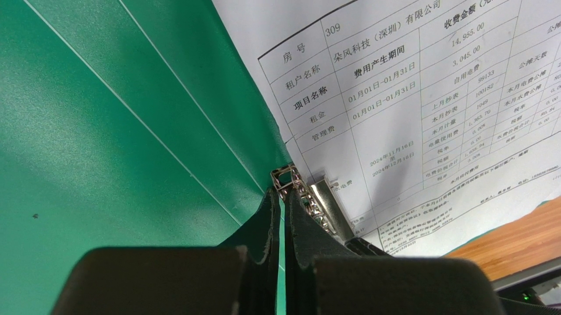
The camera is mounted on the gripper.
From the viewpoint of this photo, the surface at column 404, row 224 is 212 millimeters away.
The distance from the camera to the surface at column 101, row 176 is 116 millimeters.
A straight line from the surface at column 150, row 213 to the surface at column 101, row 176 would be 29 millimeters long.
